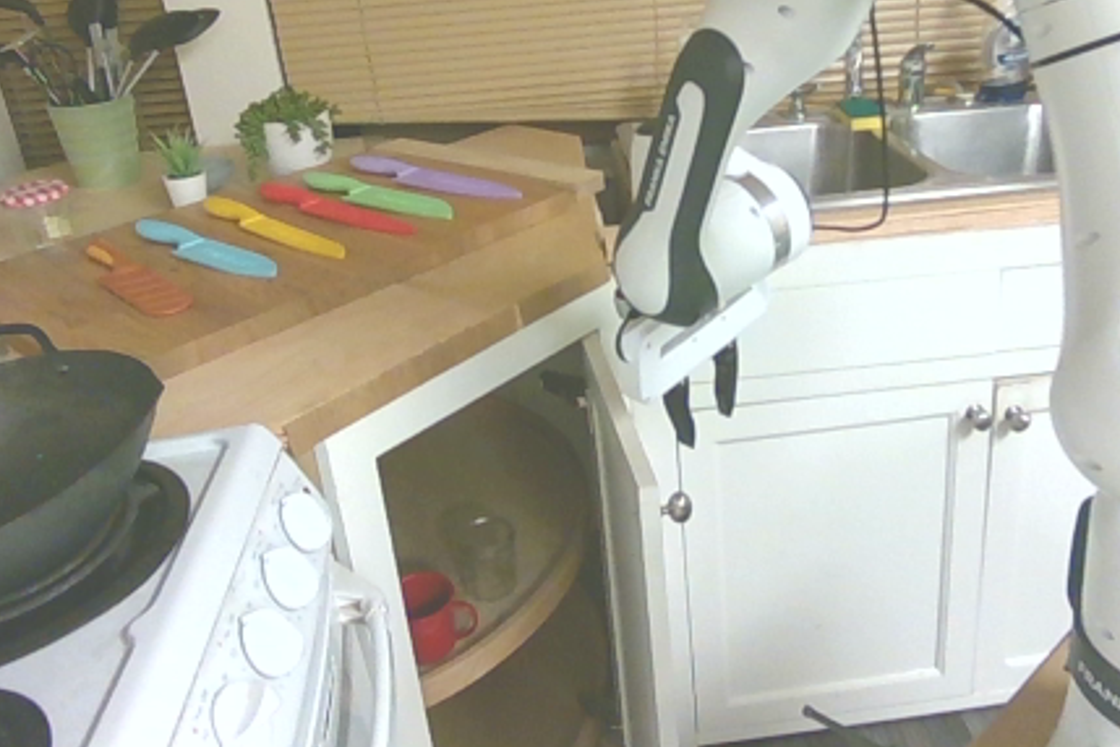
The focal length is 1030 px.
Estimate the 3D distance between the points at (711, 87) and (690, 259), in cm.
14.2
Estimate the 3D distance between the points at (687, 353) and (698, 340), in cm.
1.7
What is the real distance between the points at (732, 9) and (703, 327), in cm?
38.2
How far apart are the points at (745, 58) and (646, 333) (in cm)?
32.6
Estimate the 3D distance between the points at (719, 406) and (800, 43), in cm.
50.4
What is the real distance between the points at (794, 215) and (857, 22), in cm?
19.7
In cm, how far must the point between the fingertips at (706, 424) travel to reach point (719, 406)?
2.7
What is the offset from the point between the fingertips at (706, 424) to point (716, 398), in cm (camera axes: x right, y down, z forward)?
1.2, -2.6, 1.0
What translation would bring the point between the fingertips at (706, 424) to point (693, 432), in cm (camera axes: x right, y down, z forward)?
-1.6, 0.3, -3.4
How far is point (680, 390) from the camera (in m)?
1.02
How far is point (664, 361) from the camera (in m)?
0.98
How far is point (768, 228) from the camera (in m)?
0.84
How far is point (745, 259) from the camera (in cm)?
83.1
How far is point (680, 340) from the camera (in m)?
0.99
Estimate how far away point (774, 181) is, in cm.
86.5
